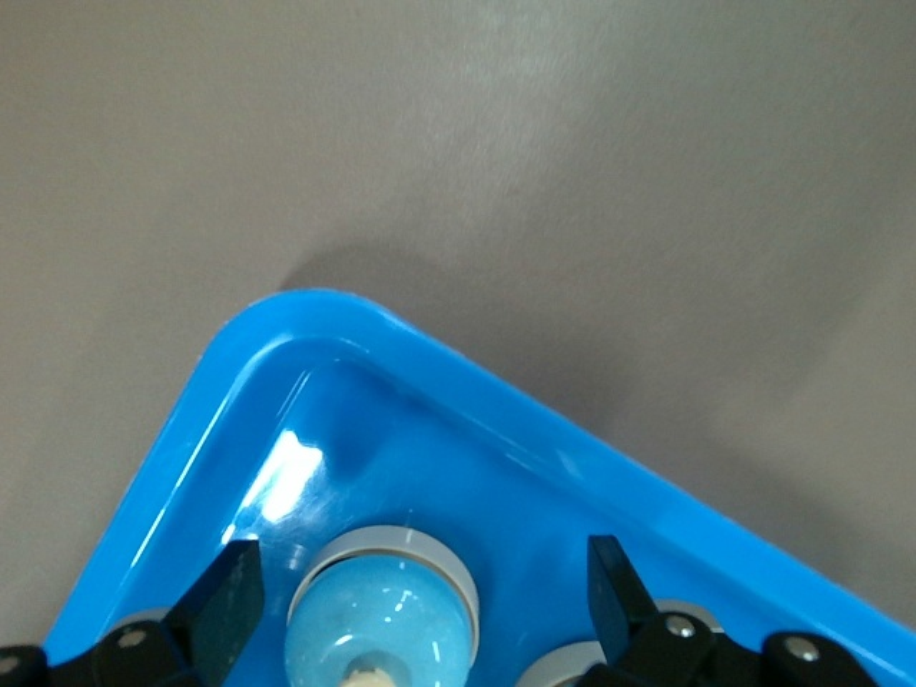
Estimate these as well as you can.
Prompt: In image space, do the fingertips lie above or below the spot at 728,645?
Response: above

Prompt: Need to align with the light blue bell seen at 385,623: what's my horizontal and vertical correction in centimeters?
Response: 1.2cm left, 2.3cm down

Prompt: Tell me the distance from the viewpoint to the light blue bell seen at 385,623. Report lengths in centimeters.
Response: 16.5cm

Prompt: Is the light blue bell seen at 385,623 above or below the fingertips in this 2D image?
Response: below

